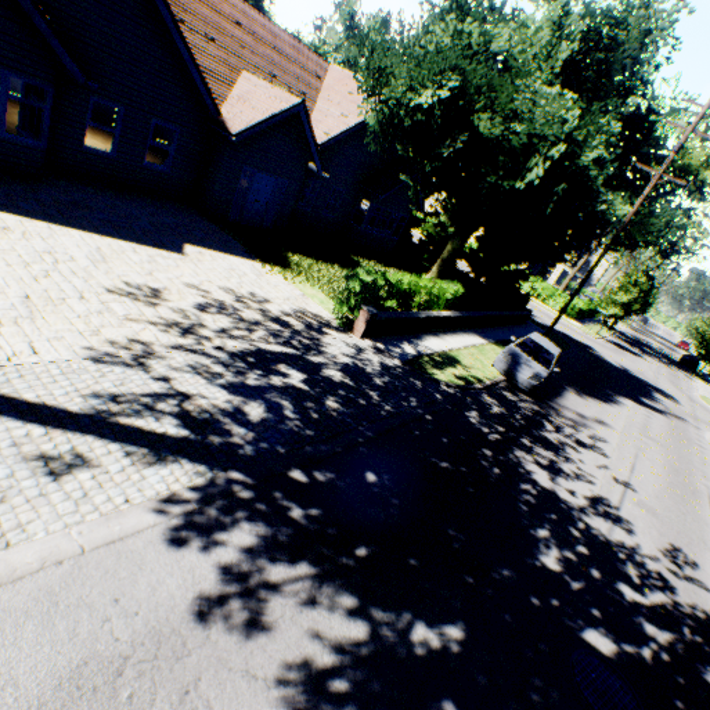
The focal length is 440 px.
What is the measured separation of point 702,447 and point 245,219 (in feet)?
80.5

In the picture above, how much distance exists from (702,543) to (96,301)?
53.9 ft

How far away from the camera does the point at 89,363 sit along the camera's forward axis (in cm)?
746

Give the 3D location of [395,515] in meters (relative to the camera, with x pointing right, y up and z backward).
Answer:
(0.69, -2.75, -7.40)

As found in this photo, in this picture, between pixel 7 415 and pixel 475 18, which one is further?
pixel 475 18

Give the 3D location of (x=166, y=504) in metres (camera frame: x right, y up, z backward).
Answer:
(-2.44, -1.95, -5.70)

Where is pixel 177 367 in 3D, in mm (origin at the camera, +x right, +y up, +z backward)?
(-3324, -260, -8400)

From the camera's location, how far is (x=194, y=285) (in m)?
11.9

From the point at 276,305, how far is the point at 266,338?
2.40 metres

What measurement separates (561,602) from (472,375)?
8.71 meters

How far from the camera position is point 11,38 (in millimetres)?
11474

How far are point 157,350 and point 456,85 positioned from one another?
521 inches

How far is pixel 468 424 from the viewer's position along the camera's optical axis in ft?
38.9

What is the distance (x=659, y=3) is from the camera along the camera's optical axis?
1686 centimetres

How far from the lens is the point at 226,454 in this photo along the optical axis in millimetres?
6919

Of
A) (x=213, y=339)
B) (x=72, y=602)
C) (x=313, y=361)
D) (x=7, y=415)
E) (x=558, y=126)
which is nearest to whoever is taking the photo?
(x=72, y=602)

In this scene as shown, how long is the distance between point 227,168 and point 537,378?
46.5 ft

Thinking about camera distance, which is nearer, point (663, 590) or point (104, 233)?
point (663, 590)

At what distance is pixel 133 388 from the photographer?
7342 mm

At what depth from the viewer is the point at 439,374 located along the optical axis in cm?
1393

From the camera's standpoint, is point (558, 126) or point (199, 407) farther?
point (558, 126)

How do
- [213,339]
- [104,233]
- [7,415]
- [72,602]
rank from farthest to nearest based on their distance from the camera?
[104,233] > [213,339] > [7,415] > [72,602]

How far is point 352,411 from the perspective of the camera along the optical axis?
31.8ft
